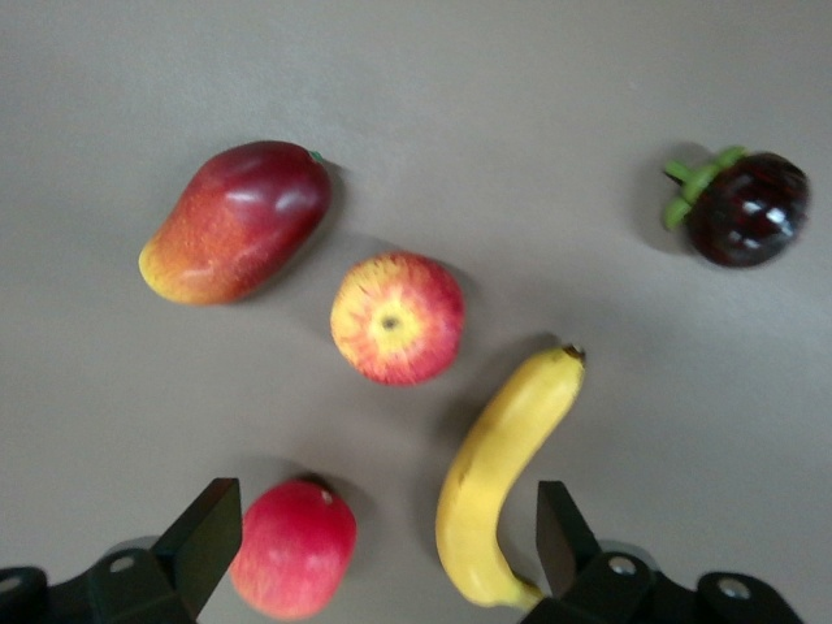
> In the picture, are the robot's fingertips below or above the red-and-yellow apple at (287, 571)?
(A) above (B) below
(A) above
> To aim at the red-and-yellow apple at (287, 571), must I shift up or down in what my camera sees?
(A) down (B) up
(A) down
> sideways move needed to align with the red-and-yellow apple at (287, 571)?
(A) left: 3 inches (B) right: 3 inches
(A) left: 3 inches
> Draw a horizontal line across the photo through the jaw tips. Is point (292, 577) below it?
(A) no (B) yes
(B) yes
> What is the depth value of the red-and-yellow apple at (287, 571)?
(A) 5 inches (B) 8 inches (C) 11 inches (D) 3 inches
(C) 11 inches
